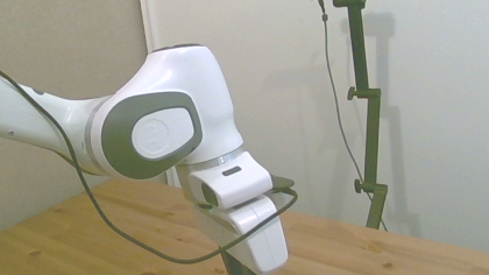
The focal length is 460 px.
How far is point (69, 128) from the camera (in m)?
0.54
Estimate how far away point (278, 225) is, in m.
0.48
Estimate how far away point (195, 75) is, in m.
0.50
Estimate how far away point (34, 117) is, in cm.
52.0
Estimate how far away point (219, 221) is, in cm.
55.1
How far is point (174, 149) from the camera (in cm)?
46.8
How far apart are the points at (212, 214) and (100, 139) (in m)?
0.20
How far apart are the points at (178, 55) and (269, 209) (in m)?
0.19
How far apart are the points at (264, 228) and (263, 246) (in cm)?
1.8
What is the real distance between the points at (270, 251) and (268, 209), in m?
0.04
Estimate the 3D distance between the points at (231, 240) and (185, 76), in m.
0.20
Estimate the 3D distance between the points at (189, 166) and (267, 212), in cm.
10.1
